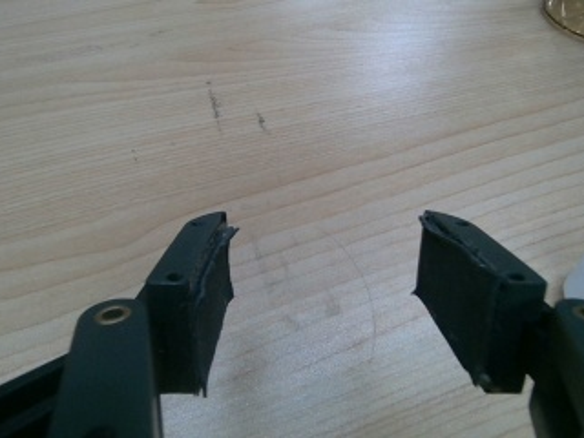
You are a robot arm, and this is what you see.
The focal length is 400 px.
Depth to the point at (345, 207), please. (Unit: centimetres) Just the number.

17.3

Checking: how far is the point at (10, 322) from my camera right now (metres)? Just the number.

0.145

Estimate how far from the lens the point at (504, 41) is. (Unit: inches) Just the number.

9.4

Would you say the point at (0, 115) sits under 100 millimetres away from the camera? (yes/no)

no

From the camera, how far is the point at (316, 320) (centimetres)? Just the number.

14.7

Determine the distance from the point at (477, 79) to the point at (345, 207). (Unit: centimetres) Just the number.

11.6

